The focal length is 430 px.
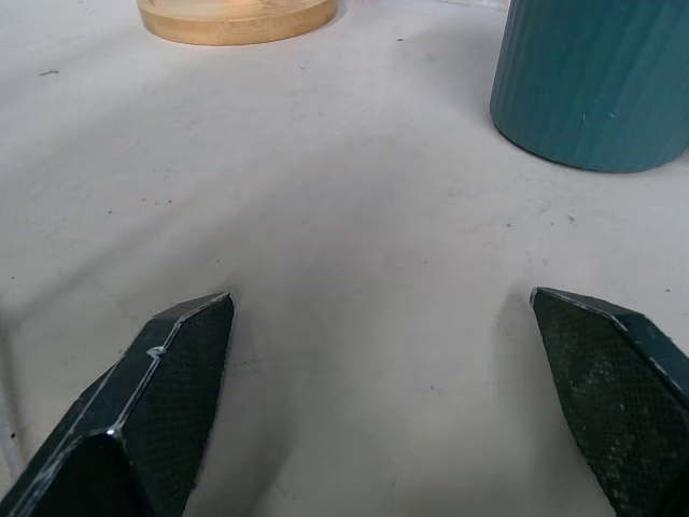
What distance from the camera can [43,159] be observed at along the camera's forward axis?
157 mm

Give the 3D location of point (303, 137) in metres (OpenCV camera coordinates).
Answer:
(-0.013, -0.046, 0.161)

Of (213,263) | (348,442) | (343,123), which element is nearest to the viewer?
(348,442)

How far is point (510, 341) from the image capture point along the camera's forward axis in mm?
98

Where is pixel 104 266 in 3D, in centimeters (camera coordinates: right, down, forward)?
(-6.5, 0.2, 11.8)

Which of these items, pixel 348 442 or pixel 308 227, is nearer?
pixel 348 442

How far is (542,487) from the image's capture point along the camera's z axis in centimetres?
7.8

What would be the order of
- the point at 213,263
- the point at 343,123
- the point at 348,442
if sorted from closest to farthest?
1. the point at 348,442
2. the point at 213,263
3. the point at 343,123

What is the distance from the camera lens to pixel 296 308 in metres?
0.106

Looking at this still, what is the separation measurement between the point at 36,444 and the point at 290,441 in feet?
0.168

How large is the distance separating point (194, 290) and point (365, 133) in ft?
0.296

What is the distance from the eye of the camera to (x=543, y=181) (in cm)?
13.8

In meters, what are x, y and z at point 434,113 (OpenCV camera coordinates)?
(0.039, -0.058, 0.170)

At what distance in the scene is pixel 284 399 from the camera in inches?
3.56

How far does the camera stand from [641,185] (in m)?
0.136

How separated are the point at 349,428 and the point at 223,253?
6.0cm

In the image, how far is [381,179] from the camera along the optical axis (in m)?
0.141

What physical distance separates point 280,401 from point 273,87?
151mm

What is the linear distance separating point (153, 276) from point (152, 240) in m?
0.015

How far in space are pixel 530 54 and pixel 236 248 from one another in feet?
0.357

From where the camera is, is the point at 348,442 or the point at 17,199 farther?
the point at 17,199

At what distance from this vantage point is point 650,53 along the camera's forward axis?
0.364ft
